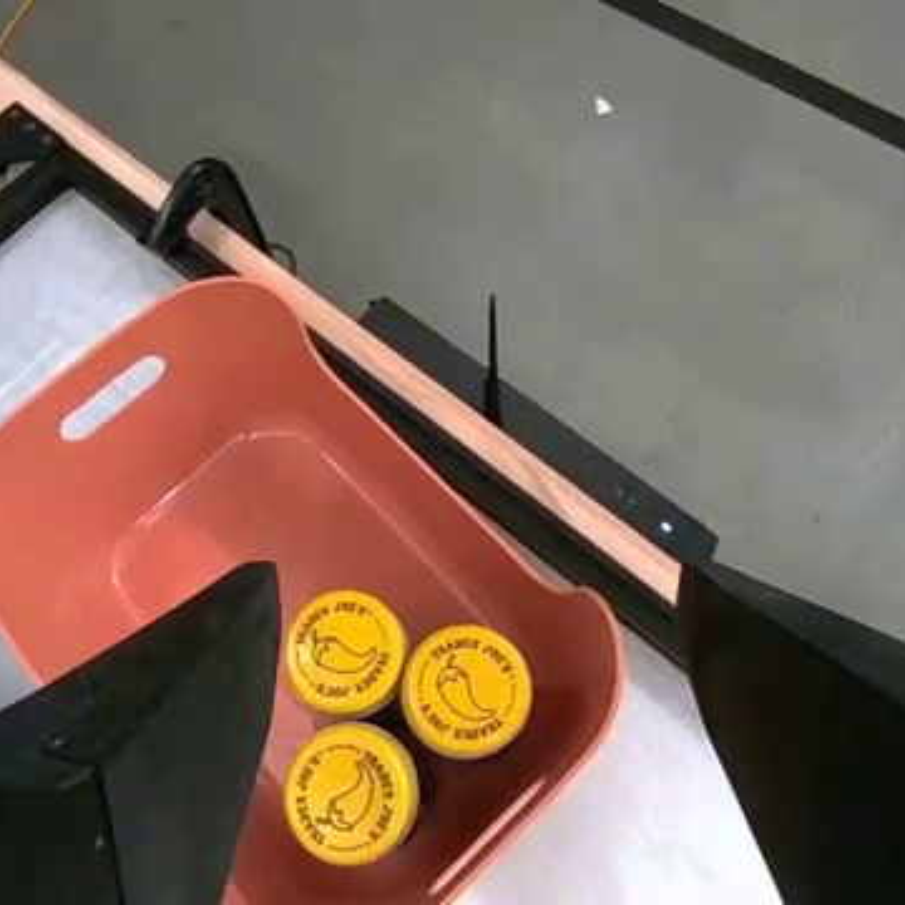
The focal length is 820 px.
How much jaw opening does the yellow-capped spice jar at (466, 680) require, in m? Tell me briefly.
The yellow-capped spice jar at (466, 680): about 0.052m.
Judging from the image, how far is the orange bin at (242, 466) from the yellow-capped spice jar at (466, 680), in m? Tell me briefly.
Roughly 0.211m.
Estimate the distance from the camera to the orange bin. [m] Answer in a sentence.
The camera is 0.480m from the orange bin.
